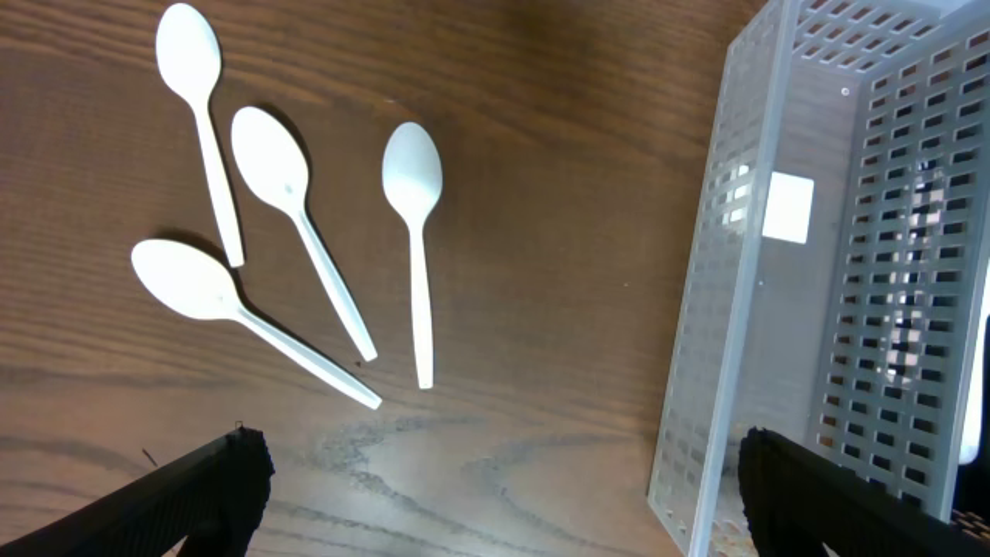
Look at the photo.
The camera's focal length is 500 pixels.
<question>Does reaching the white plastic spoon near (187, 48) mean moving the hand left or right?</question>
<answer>Left</answer>
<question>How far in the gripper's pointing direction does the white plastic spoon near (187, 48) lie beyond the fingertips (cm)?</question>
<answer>About 27 cm</answer>
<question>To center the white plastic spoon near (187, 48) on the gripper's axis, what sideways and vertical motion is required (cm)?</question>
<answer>19 cm to the left and 7 cm up</answer>
